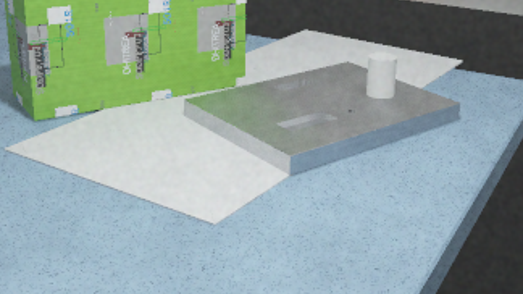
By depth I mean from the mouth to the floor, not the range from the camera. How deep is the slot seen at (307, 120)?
~6 mm
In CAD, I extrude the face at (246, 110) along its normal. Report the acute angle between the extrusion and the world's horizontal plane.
~90 deg
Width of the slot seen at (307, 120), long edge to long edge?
~20 mm
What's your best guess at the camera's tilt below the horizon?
~24 deg
